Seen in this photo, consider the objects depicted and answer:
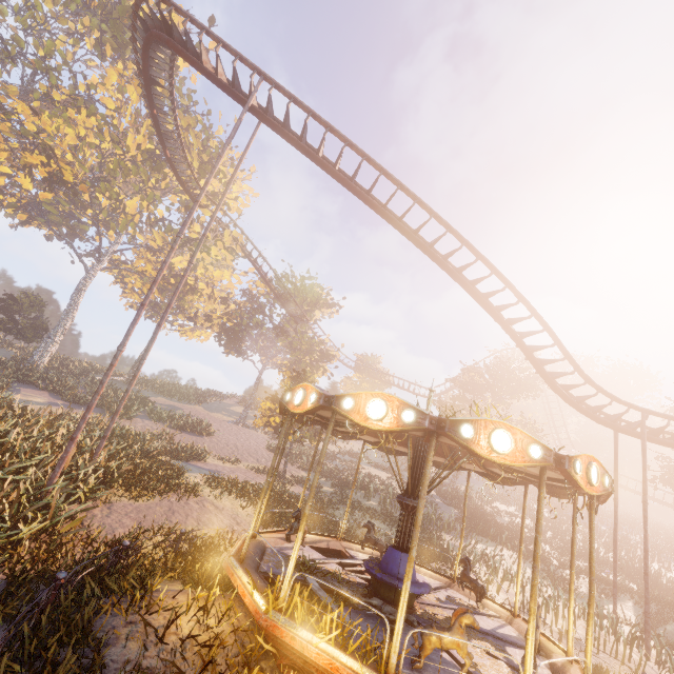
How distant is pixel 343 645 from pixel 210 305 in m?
44.7

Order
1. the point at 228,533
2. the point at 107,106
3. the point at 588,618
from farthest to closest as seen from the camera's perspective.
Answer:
the point at 107,106 → the point at 228,533 → the point at 588,618

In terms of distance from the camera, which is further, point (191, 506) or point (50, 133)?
point (50, 133)

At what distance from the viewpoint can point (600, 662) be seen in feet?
37.6

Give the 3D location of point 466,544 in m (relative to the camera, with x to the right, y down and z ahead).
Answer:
(7.63, 12.30, 19.92)

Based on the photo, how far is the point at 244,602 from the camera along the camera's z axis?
6.30m

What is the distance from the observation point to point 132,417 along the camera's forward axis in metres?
25.7

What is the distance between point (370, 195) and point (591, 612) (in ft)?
50.9

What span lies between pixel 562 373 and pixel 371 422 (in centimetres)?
1466

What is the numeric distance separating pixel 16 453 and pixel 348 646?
978 centimetres

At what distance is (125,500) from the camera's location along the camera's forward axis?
10398mm

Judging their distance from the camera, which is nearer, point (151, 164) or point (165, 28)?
point (165, 28)

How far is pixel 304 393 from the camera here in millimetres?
7152

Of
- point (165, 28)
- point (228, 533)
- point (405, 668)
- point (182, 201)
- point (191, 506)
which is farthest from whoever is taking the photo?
point (182, 201)

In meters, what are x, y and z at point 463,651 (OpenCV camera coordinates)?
(1.93, 4.79, 5.13)

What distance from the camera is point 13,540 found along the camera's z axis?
23.4 feet

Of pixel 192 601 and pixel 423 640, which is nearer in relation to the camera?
pixel 423 640

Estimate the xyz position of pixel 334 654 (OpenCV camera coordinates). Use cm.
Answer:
(-4, 446, 474)

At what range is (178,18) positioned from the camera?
113ft

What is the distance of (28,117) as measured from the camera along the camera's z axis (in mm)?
28516

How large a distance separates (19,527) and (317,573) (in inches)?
268

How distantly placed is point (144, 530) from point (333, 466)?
2254 centimetres

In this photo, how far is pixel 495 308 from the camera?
639 inches
